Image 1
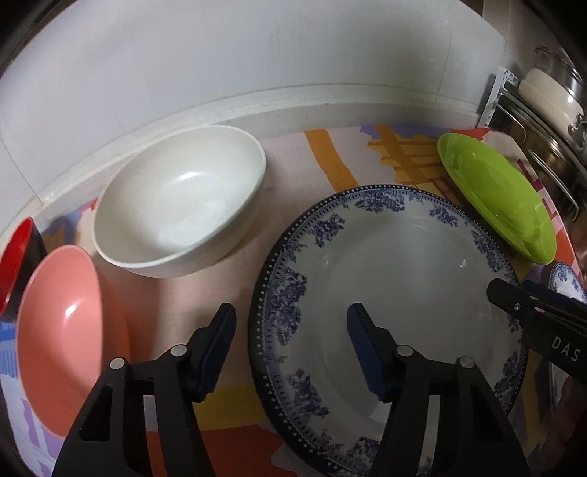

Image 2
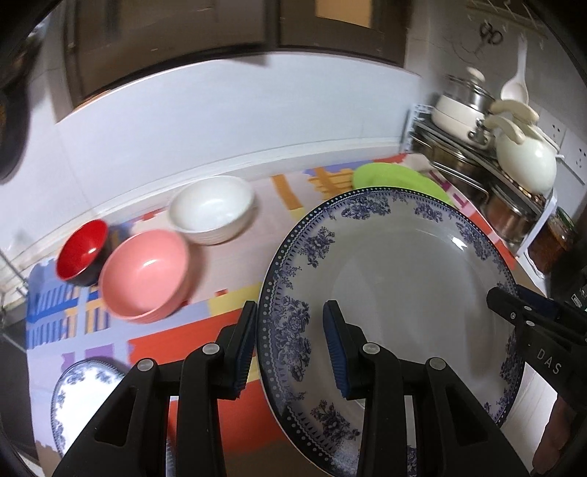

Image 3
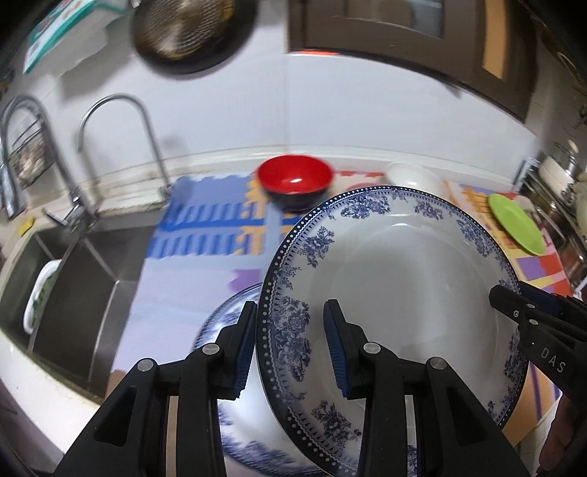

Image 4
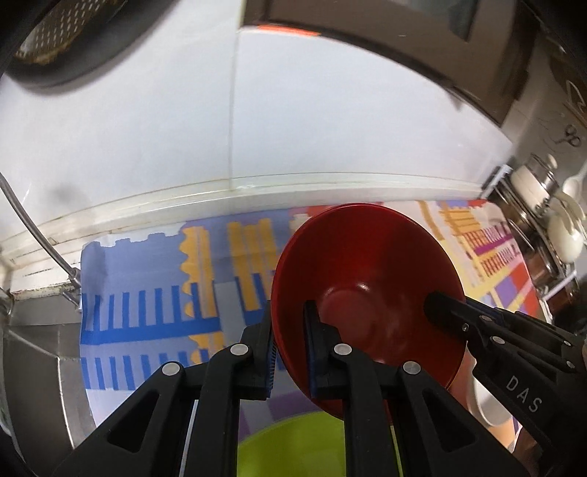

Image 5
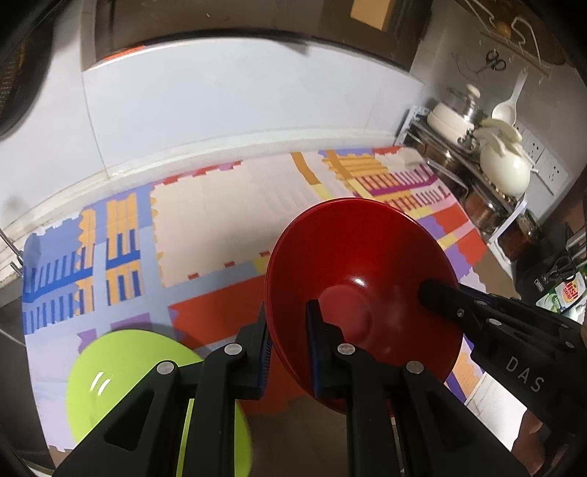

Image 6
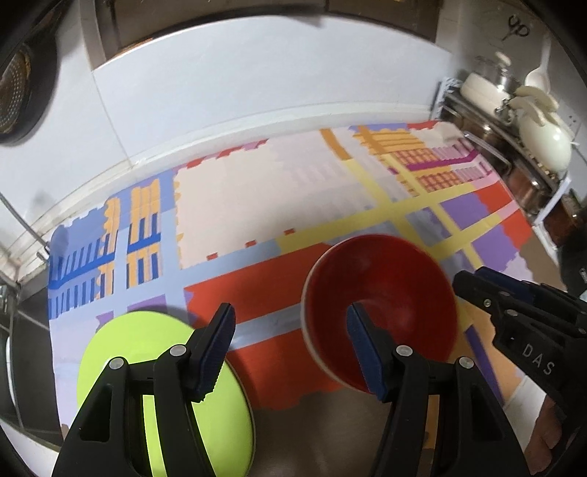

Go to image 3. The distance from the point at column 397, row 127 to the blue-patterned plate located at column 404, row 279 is 36.2 centimetres.
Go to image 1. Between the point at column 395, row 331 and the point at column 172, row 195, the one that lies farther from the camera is the point at column 172, row 195.
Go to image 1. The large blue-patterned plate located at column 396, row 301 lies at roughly 12.8 centimetres from the camera.
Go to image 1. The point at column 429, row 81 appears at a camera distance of 19.6 centimetres.
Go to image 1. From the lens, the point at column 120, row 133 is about 15.3 centimetres away.
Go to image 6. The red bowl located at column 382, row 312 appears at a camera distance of 17.8 centimetres.
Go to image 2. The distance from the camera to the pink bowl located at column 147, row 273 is 24.8 centimetres.
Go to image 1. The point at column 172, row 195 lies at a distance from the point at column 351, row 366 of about 17.6 centimetres.
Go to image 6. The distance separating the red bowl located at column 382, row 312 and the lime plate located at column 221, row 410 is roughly 16.0 centimetres.
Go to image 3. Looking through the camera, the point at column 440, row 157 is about 39.8 centimetres away.
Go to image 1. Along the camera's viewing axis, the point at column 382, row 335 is 8.4 centimetres out.
